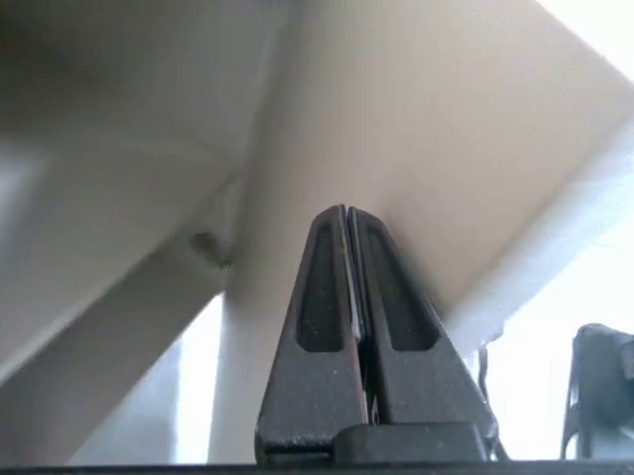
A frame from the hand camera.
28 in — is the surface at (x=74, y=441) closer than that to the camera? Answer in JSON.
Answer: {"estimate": true}
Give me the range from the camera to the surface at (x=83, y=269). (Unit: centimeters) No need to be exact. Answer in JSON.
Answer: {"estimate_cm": 39}
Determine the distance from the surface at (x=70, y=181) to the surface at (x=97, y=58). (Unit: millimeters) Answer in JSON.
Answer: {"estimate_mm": 175}
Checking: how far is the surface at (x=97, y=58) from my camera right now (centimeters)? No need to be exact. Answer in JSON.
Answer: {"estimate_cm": 51}
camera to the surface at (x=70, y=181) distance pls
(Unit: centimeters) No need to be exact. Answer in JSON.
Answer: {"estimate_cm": 44}
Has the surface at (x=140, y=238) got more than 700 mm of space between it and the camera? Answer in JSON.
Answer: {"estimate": false}
